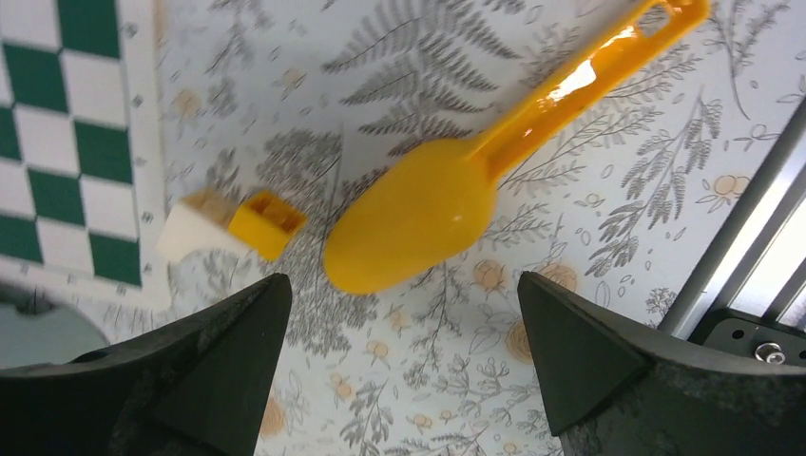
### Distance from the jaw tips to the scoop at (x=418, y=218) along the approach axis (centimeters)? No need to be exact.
6 centimetres

